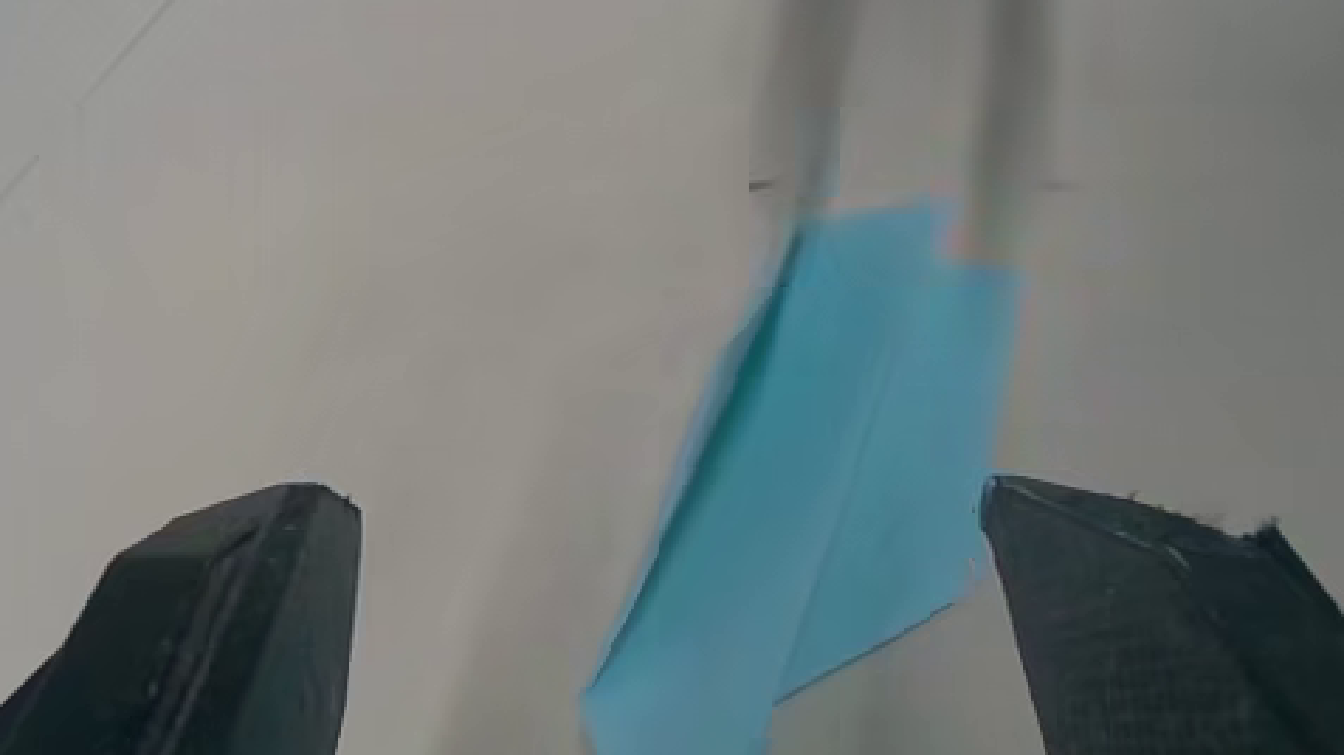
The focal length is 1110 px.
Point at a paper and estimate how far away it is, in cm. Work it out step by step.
Location: (815, 533)
Opposite edges: (659, 533), (902, 630)
Size in pixels = √((902 - 659)² + (630 - 533)²) = 262 px
True size ≈ 4.6 cm
Depth = focal length × true size / size in pixels = 1110 × 4.6 / 262 = 19.5 cm
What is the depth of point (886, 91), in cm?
26.7
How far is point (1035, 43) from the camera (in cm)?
26.4
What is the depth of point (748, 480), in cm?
20.7
